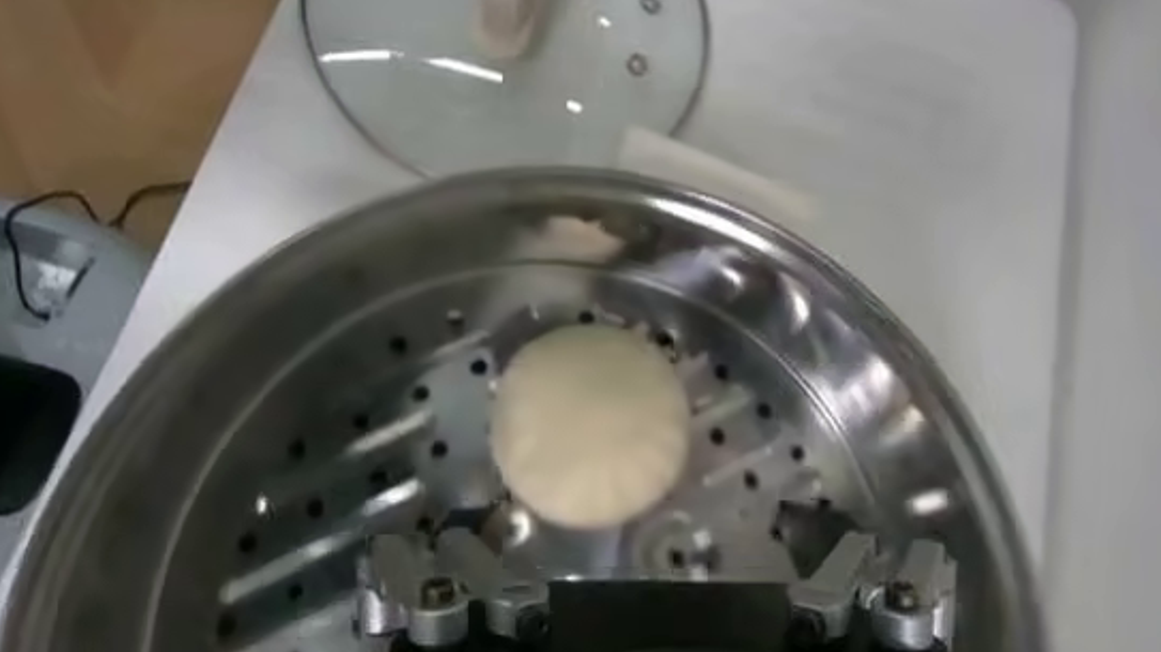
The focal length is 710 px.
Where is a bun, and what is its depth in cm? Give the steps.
Location: (584, 428)
Opposite edges: (591, 323), (591, 529)
Size in pixels = 529 - 323 = 206 px
Actual size ~ 7.4 cm
Distance from the camera = focal length * actual size / size in pixels = 710 * 7.4 / 206 = 25.5 cm
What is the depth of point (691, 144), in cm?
50.2
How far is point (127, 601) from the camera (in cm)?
21.6
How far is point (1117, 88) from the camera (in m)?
0.566
